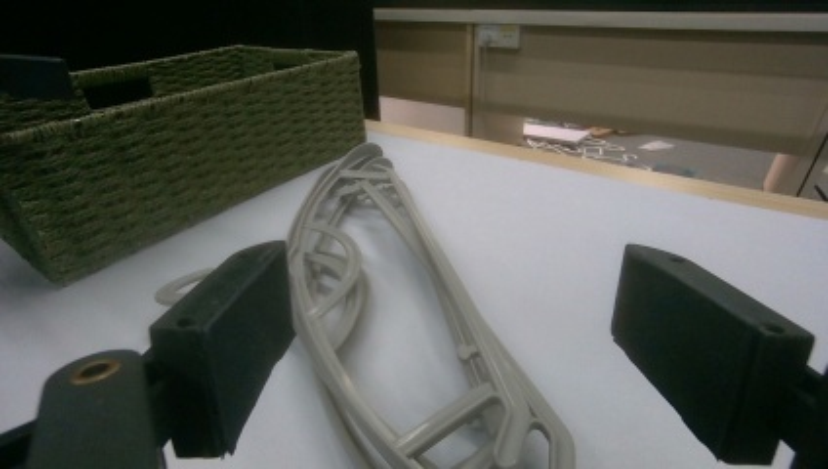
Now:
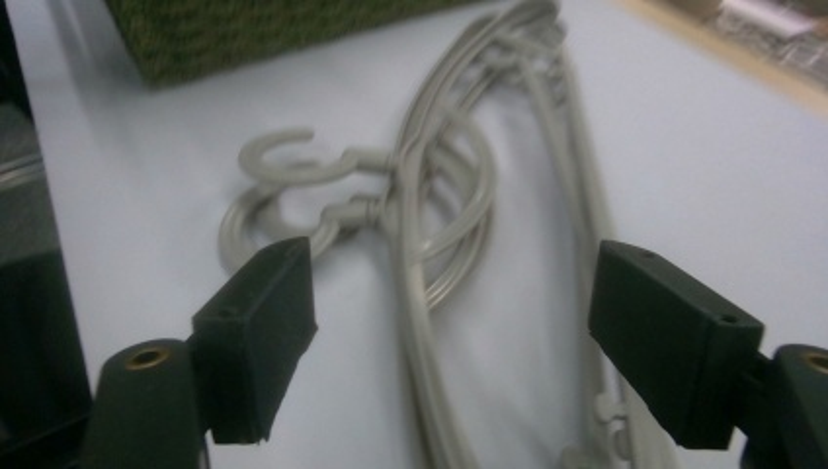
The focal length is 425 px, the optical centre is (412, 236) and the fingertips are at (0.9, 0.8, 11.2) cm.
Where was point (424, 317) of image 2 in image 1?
[332, 354]
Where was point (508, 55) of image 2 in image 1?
[353, 184]
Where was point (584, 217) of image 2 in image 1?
[434, 271]
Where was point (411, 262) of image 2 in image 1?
[311, 323]
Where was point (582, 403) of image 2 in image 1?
[467, 378]
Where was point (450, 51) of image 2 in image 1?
[310, 194]
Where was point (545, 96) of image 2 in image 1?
[387, 203]
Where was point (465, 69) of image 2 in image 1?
[324, 201]
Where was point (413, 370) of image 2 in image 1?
[331, 391]
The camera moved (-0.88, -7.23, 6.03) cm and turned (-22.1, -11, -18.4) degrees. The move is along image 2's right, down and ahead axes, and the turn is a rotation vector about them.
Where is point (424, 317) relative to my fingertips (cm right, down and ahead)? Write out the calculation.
Match in image 1: (332, 354)
Lens distortion: small
Without the rotation = (332, 354) rotated by (22.1, 11, 18.4) degrees = (409, 172)
Shift in y = 172 − 317 = -145 px
Pixels from centre = 172 − 236 = -64 px
Depth = (focal length × move down − pixels from centre × move ahead) / shift = (425 × (-7.23) − (-64) × 6.03) / (-145) = (-3072.75 − (-385.92)) / (-145) = -2686.83 / (-145) = 18.5 cm
Right of the camera = (x − centre x) × depth / focal length = (424 − 412) × 18.5 / 425 = 0.5 cm
Down from the camera = (y − centre y) × depth / focal length = (317 − 236) × 18.5 / 425 = 3.5 cm
Offset = (right, down, depth) − fingertips = (0.5, 3.5, 18.5) − (0.9, 0.8, 11.2) = (-0.4, 2.7, 7.3) cm
Would closing now pinch that exact spot? no
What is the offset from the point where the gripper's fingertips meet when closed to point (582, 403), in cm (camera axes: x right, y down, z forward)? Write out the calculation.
Match in image 1: (467, 378)
Lens distortion: small
Without the rotation = (467, 378) rotated by (22.1, 11, 18.4) degrees = (525, 236)
Shift in y = 236 − 403 = -167 px
Pixels from centre = 236 − 236 = 0 px
Depth = (focal length × move down − pixels from centre × move ahead) / shift = (425 × (-7.23) − 0 × 6.03) / (-167) = (-3072.75 − 0) / (-167) = -3072.75 / (-167) = 18.4 cm
Right of the camera = (x − centre x) × depth / focal length = (582 − 412) × 18.4 / 425 = 7.4 cm
Down from the camera = (y − centre y) × depth / focal length = (403 − 236) × 18.4 / 425 = 7.2 cm
Offset = (right, down, depth) − fingertips = (7.4, 7.2, 18.4) − (0.9, 0.8, 11.2) = (6.5, 6.4, 7.2) cm
Would closing now pinch that exact spot? no
